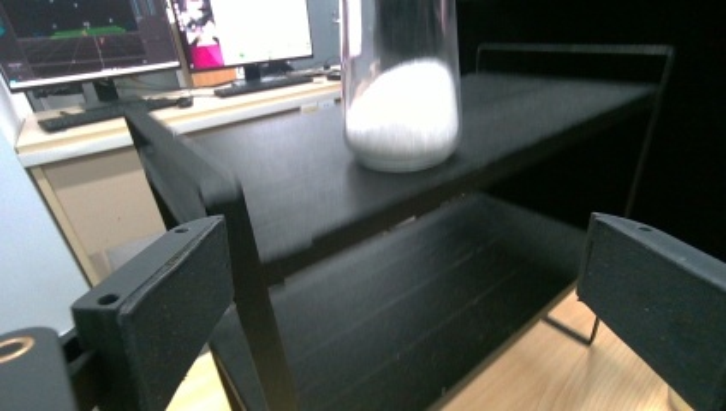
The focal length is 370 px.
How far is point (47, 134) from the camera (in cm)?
110.2
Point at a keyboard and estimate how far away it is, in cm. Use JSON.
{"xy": [105, 113], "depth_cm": 124.7}
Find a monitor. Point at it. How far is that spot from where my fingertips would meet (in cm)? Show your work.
Where the fingertips would meet: at (394, 230), depth ~ 11.4 cm
Monitor: at (240, 33), depth ~ 155.1 cm
Ahead = object depth - fingertip depth = 155.1 - 11.4 = 143.7 cm
Right of the fingertips ~ -52.3 cm
Down from the fingertips ~ -73.1 cm
Distance = sqrt(ahead**2 + right**2 + down**2) = sqrt(143.7**2 + (-52.3)**2 + (-73.1)**2) = 169.5 cm
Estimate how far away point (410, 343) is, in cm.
28.4
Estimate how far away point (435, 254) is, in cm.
38.8
